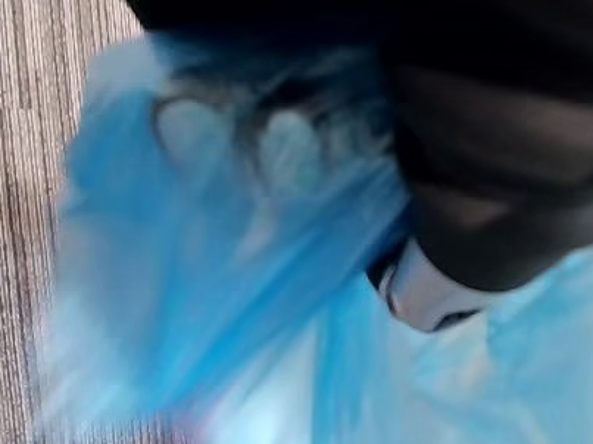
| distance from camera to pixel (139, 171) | 4.4 inches |
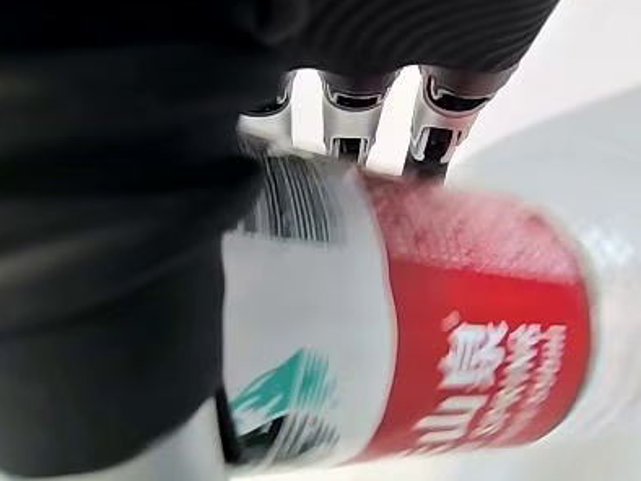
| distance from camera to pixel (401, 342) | 4.0 inches |
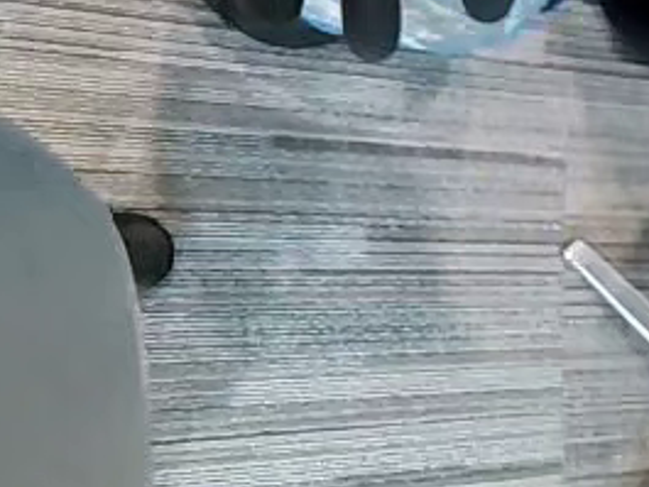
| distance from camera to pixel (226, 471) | 23.7 inches |
